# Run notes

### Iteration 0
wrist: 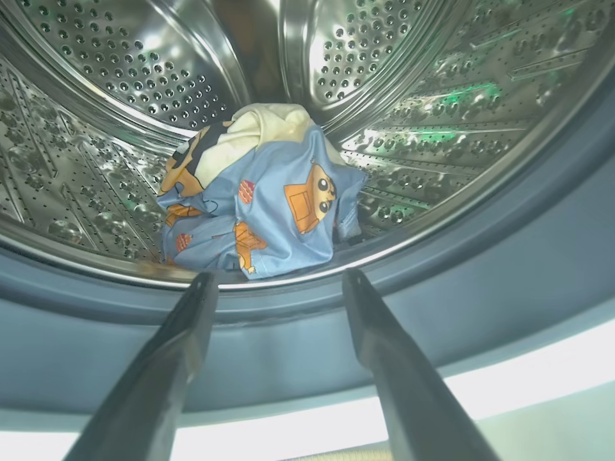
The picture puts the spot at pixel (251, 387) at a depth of 162 mm.
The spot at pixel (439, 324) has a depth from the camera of 150 mm.
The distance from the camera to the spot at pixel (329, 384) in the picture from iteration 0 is 158 mm.

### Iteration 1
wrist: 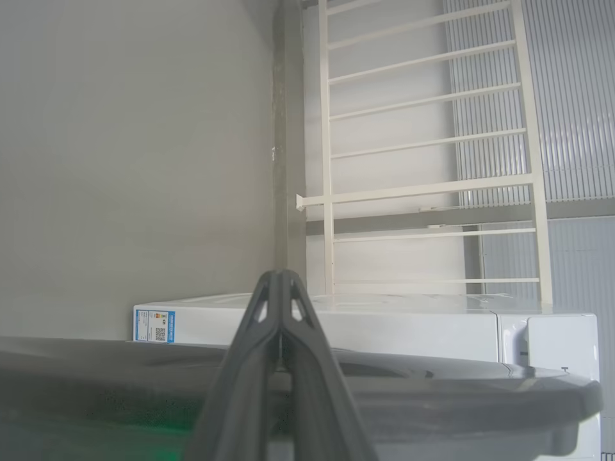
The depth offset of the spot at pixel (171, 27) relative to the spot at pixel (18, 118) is 318 mm.
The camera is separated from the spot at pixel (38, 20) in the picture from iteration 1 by 481 mm.

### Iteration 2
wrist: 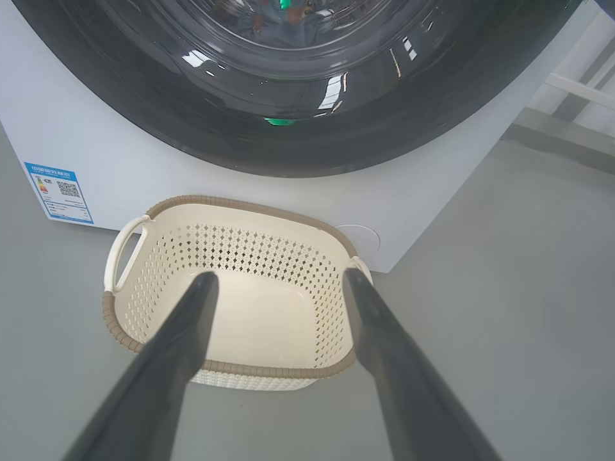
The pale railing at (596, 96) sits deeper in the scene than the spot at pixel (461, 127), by 798 mm.
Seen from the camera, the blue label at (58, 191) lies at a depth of 403 mm.
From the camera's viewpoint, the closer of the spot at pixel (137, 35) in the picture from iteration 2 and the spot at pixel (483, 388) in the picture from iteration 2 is the spot at pixel (137, 35) in the picture from iteration 2.

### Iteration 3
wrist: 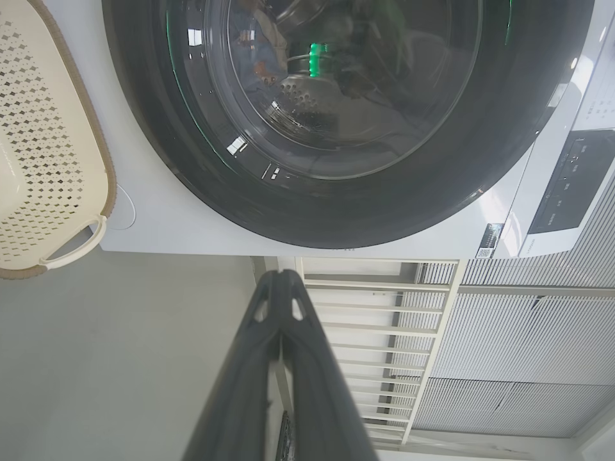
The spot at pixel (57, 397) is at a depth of 469 mm.
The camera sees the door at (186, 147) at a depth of 364 mm.
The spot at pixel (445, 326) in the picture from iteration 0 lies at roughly 149 mm from the camera.
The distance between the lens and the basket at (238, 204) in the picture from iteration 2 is 418 mm.
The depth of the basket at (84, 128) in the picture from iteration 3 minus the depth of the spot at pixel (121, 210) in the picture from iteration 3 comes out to -91 mm.
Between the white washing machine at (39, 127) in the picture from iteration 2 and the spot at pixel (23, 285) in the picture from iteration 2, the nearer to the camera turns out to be the white washing machine at (39, 127) in the picture from iteration 2.
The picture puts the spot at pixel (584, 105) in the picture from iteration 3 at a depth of 333 mm.
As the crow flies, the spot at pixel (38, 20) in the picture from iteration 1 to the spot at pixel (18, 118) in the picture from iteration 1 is 185 mm.
